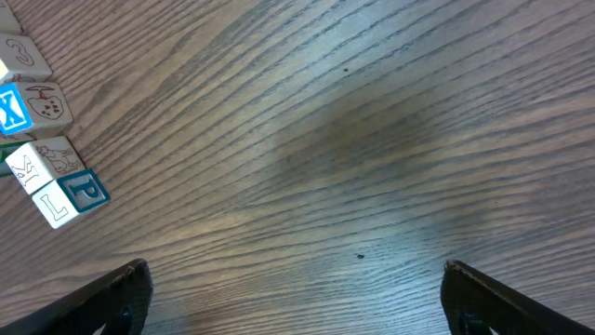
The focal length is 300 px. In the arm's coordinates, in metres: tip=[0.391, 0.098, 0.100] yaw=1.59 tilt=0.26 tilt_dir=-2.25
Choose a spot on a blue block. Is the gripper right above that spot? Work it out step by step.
Blue block: at (15, 119)
Going straight down, the gripper lands at: (327, 177)
Gap right in the picture ≈ -0.209 m
Gap up in the picture ≈ 0.035 m
Picture right, in the arm's axes = (cos(yaw), sin(yaw)) = (cos(1.59), sin(1.59)) = (-0.019, 1.000)
Picture up, in the arm's axes = (-sin(yaw), cos(yaw)) = (-1.000, -0.019)
Move = gap right · picture right + gap up · picture up = -0.209 · (-0.019, 1.000) + 0.035 · (-1.000, -0.019) = (-0.031, -0.210) m
Target = tip + move = (0.391, 0.098) + (-0.031, -0.210) = (0.360, -0.112) m
Length of the move = √((-0.031)² + (-0.210)²) = 0.212 m
Lined up (within 0.02 m)? 0.212 ≥ 0.02, so no
